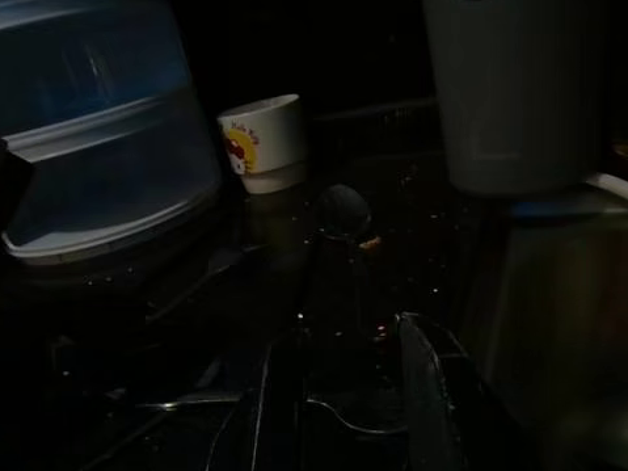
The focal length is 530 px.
estimated depth of the spot at pixel (117, 251):
0.477 m
d_depth(the spot at pixel (261, 177), the spot at pixel (594, 24)):
0.182 m
deeper object, the spot at pixel (362, 347) vs the spot at pixel (355, 247):
The spot at pixel (355, 247)
the spot at pixel (328, 274) depth value:
0.332 m
viewer distance to the spot at pixel (218, 152):
0.566 m
